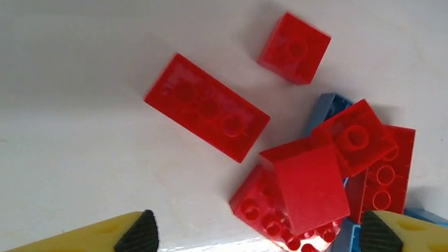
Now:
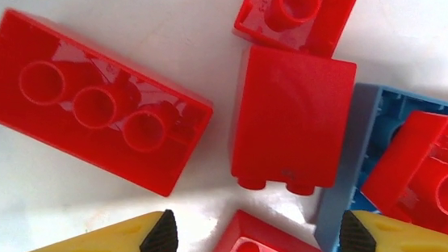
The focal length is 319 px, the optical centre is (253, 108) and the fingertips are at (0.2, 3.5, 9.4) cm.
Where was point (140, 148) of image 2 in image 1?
[229, 134]
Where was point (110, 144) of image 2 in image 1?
[212, 130]
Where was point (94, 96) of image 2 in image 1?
[208, 103]
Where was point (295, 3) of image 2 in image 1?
[293, 49]
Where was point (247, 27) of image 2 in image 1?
[267, 59]
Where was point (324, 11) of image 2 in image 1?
[309, 54]
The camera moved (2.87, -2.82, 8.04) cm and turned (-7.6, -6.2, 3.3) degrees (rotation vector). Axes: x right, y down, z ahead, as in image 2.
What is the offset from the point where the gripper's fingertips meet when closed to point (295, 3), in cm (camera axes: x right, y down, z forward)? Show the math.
In image 1: (293, 49)
Lens distortion: small
With the camera's turn undone = (293, 49) rotated by (7.6, 6.2, -3.3) degrees = (326, -1)
Parallax in x = 326 − 295 = 31 px
Pixels from centre = 326 − 253 = 73 px
Depth = (focal length × move right − pixels from centre × move ahead) ÷ parallax = (319 × 2.87 − 73 × 8.04) ÷ 31 = (915.53 − 586.92) ÷ 31 = 328.61 ÷ 31 = 10.6 cm
Right of the camera = (x − centre x) × depth ÷ focal length = (295 − 253) × 10.6 ÷ 319 = 1.4 cm
Down from the camera = (y − centre y) × depth ÷ focal length = (3 − 108) × 10.6 ÷ 319 = -3.5 cm
From the fingertips = (right, down, depth) − fingertips = (1.4, -3.5, 10.6) − (0.2, 3.5, 9.4) = (1.2, -7.0, 1.2) cm
Would the fingertips close on that exact spot? no
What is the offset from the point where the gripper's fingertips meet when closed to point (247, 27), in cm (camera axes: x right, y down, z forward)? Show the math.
In image 1: (267, 59)
Lens distortion: small
With the camera's turn undone = (267, 59) rotated by (7.6, 6.2, -3.3) degrees = (299, 12)
Parallax in x = 299 − 247 = 52 px
Pixels from centre = 299 − 253 = 46 px
Depth = (focal length × move right − pixels from centre × move ahead) ÷ parallax = (319 × 2.87 − 46 × 8.04) ÷ 52 = (915.53 − 369.84) ÷ 52 = 545.69 ÷ 52 = 10.5 cm
Right of the camera = (x − centre x) × depth ÷ focal length = (247 − 253) × 10.5 ÷ 319 = -0.2 cm
Down from the camera = (y − centre y) × depth ÷ focal length = (27 − 108) × 10.5 ÷ 319 = -2.7 cm
From the fingertips = (right, down, depth) − fingertips = (-0.2, -2.7, 10.5) − (0.2, 3.5, 9.4) = (-0.4, -6.2, 1.1) cm
Would the fingertips close on that exact spot? no
